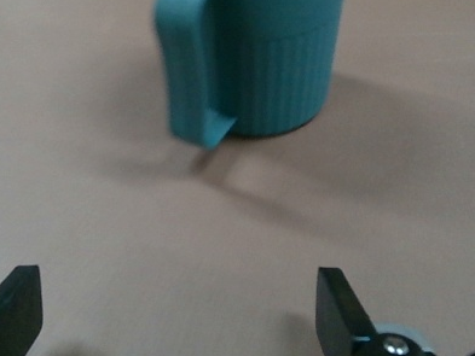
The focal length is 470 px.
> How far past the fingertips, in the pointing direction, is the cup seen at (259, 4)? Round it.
0.02m.
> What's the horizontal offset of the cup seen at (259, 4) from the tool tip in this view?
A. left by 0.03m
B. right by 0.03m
B
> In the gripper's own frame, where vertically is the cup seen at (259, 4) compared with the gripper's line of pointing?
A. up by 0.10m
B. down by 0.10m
A
